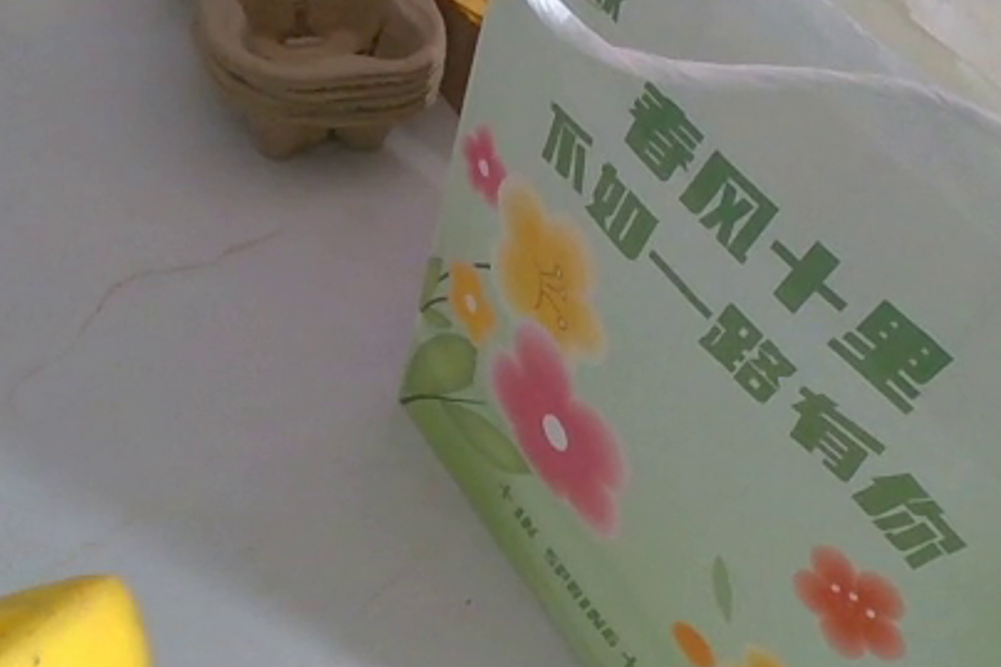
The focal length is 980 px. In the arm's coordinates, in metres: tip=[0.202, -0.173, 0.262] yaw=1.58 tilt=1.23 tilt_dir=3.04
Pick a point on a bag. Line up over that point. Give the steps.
Bag: pixel (784, 375)
Where the gripper would land: below the image
Offset right in the image: about 0.059 m
Offset up in the image: about 0.088 m
Image right, in the arm's axes = (cos(yaw), sin(yaw)) = (cos(1.58), sin(1.58)) = (-0.009, 1.000)
Image up, in the arm's axes = (-sin(yaw), cos(yaw)) = (-1.000, -0.009)
Move = offset right * image right + offset up * image up = 0.059 * (-0.009, 1.000) + 0.088 * (-1.000, -0.009) = (-0.089, 0.058) m
Target = tip + move = (0.202, -0.173) + (-0.089, 0.058) = (0.113, -0.115) m
Length of the move = sqrt((-0.089)^2 + 0.058^2) = 0.106 m
Lined up already (within 0.02 m)? 0.106 >= 0.02, so no
